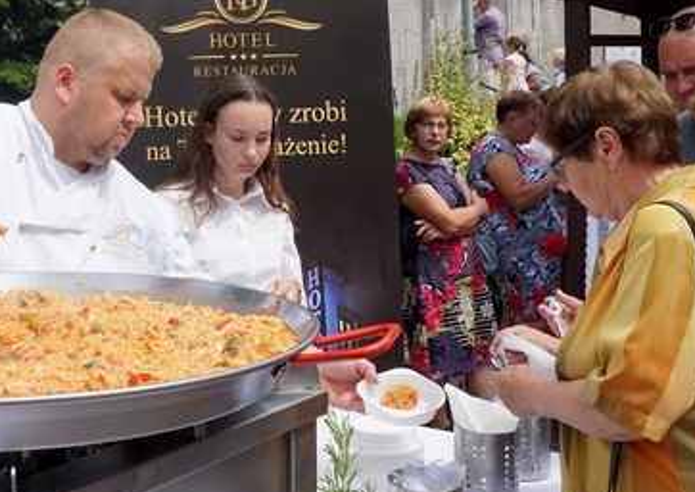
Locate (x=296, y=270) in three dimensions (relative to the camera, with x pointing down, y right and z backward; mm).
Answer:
(79, -174, -3267)

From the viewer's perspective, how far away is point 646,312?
178 centimetres

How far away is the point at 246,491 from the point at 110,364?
0.85 feet

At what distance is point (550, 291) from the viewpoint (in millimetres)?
5107

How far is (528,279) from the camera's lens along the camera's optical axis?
5064mm

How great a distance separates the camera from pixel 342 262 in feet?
13.1

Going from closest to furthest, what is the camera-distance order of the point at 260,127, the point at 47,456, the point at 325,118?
1. the point at 47,456
2. the point at 260,127
3. the point at 325,118

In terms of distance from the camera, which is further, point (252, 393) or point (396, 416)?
point (396, 416)

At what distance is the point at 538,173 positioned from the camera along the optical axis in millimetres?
5008

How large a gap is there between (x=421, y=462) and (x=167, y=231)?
833 millimetres

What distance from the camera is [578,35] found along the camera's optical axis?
17.9 ft

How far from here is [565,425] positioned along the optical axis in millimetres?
2006

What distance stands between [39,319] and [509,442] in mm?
1107

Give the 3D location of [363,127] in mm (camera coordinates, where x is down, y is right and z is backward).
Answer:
(-481, 62, -3966)

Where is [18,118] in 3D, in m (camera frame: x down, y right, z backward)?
(-0.30, -0.78, -2.21)

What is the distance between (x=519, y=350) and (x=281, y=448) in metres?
0.82

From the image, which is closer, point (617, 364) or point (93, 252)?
point (617, 364)

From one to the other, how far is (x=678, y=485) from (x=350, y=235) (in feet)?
7.36

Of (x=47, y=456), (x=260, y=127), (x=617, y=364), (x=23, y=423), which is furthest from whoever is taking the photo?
(x=260, y=127)

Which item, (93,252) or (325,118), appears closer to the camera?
(93,252)

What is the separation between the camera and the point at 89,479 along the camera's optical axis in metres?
1.10

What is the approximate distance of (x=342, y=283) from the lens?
4.00 meters

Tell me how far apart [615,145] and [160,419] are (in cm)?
132
